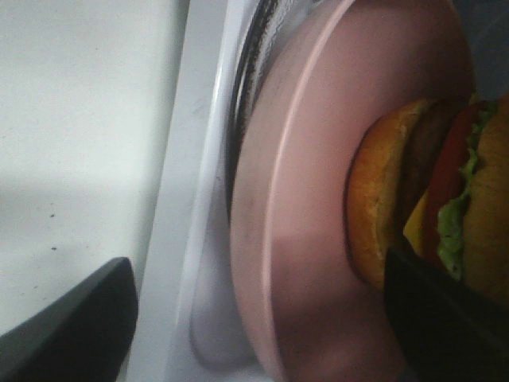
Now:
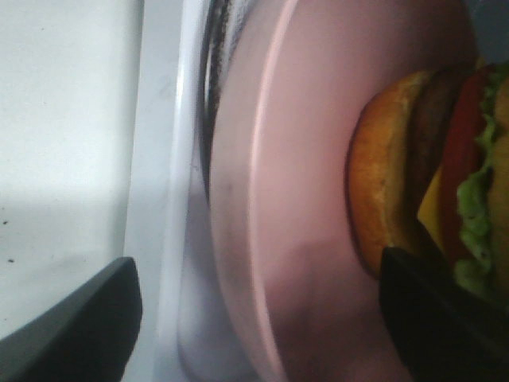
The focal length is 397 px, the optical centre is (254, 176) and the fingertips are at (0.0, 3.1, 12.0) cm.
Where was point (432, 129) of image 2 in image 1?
[424, 156]
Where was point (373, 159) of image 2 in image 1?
[370, 178]
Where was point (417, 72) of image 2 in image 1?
[417, 101]
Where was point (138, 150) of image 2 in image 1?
[169, 161]
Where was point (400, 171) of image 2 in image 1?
[393, 191]
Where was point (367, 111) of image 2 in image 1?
[369, 134]
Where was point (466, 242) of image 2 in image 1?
[442, 257]
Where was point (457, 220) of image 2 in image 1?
[436, 237]
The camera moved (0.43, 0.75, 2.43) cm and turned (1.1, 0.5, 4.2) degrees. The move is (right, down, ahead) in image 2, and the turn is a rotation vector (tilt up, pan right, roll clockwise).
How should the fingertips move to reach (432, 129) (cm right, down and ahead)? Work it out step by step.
In image 1: (424, 156)
Lens distortion: small
Without the rotation = (424, 156) rotated by (-1.1, -0.5, -4.2) degrees = (418, 151)
Parallax in y = 151 - 129 = 22 px
Pixels from centre = 151 - 176 = -25 px
Depth = (focal length * move down - pixels from centre * move ahead) / parallax = (397 * 0.75 - (-25) * 2.43) / 22 = (297.75 - (-60.75)) / 22 = 358.5 / 22 = 16.3 cm
Right of the camera = (x - centre x) * depth / focal length = (432 - 254) * 16.3 / 397 = 7.3 cm
Down from the camera = (y - centre y) * depth / focal length = (129 - 176) * 16.3 / 397 = -1.9 cm
Offset = (right, down, depth) - fingertips = (7.3, -1.9, 16.3) - (0.0, 3.1, 12.0) = (7.3, -5.0, 4.3) cm
Is that point where the fingertips would close? no
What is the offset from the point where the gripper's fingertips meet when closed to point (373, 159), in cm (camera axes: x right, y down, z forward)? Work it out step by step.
In image 1: (370, 178)
Lens distortion: small
Without the rotation = (370, 178) rotated by (-1.1, -0.5, -4.2) degrees = (366, 177)
Parallax in y = 177 - 159 = 18 px
Pixels from centre = 177 - 176 = 1 px
Depth = (focal length * move down - pixels from centre * move ahead) / parallax = (397 * 0.75 - 1 * 2.43) / 18 = (297.75 - 2.43) / 18 = 295.32 / 18 = 16.4 cm
Right of the camera = (x - centre x) * depth / focal length = (373 - 254) * 16.4 / 397 = 4.9 cm
Down from the camera = (y - centre y) * depth / focal length = (159 - 176) * 16.4 / 397 = -0.7 cm
Offset = (right, down, depth) - fingertips = (4.9, -0.7, 16.4) - (0.0, 3.1, 12.0) = (4.9, -3.8, 4.4) cm
Is that point where the fingertips would close? no
